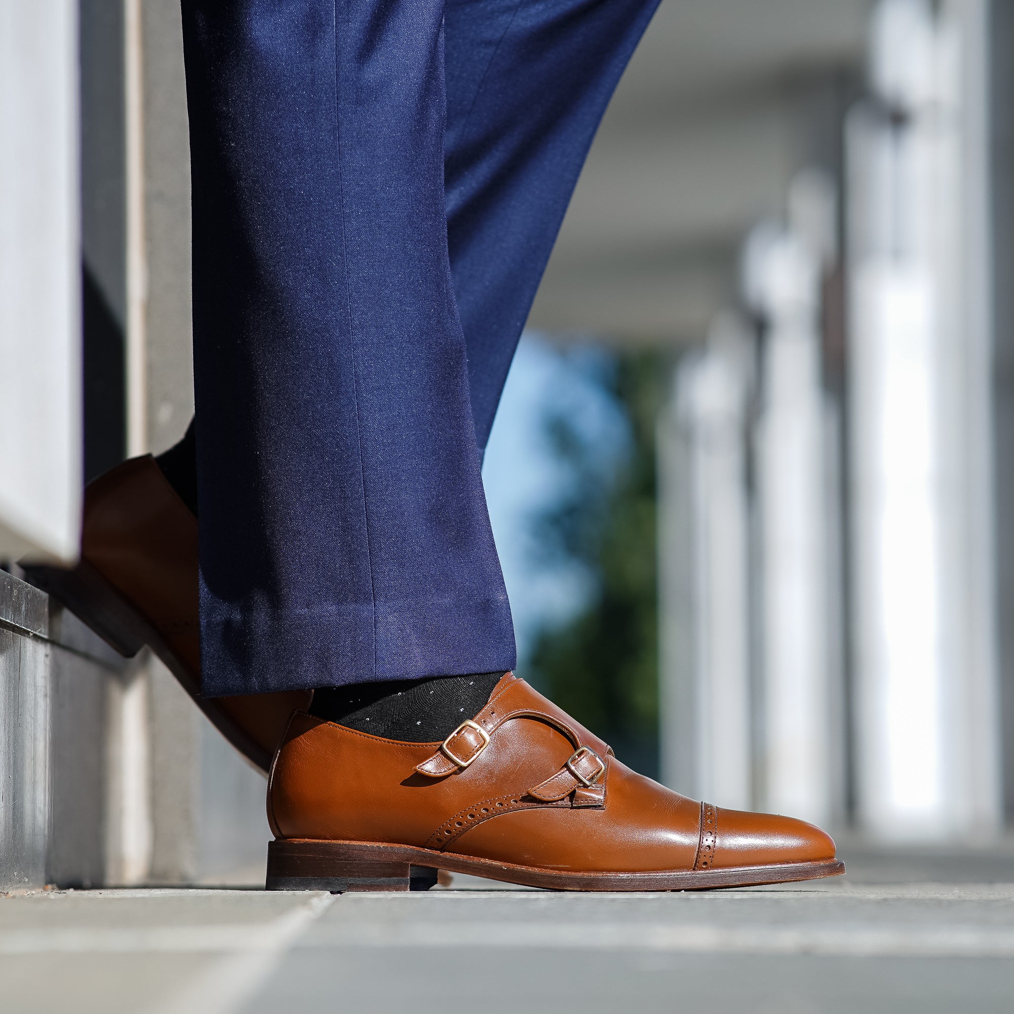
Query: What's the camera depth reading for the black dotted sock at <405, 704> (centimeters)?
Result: 118.8
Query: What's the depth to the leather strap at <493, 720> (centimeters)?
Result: 118.9
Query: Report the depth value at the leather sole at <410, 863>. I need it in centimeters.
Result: 119.4
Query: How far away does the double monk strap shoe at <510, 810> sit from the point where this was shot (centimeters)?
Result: 118.7
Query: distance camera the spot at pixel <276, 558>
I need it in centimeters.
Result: 116.5
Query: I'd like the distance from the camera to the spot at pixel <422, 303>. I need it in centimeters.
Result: 118.7
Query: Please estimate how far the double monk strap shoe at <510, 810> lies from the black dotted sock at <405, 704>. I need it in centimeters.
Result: 7.9
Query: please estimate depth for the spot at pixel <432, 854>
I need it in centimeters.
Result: 118.9
